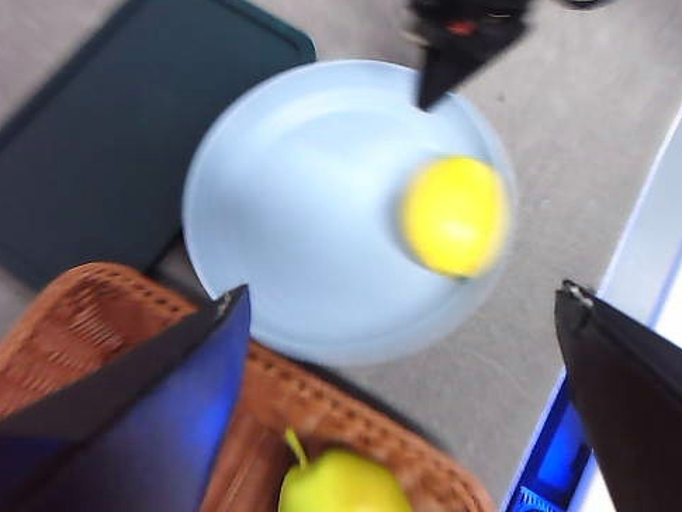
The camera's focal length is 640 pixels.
- the plate near x=297, y=217 horizontal side vs hand: left
- end effector approach offset of the plate near x=297, y=217: 311 mm
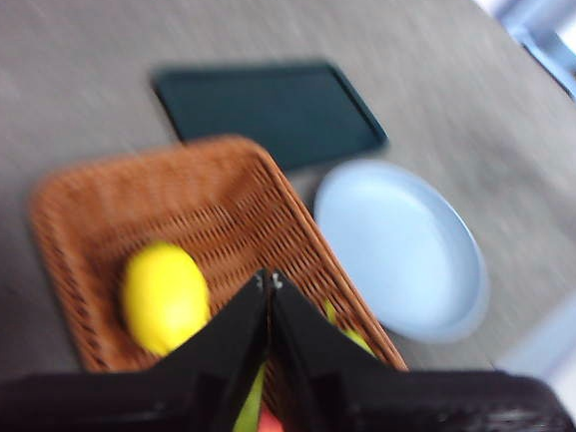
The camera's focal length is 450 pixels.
- the basket near x=192, y=214 horizontal side vs hand: left
- end effector approach offset of the basket near x=192, y=214: 256 mm
